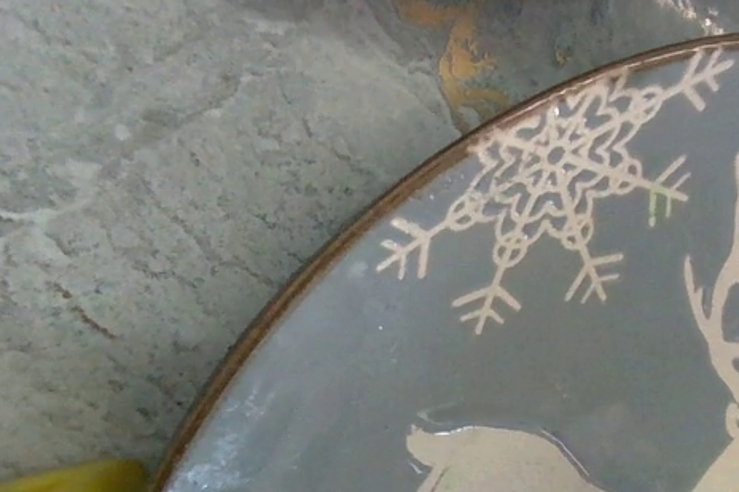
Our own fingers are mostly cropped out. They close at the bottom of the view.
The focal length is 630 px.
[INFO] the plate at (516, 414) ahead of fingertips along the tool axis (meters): 0.01
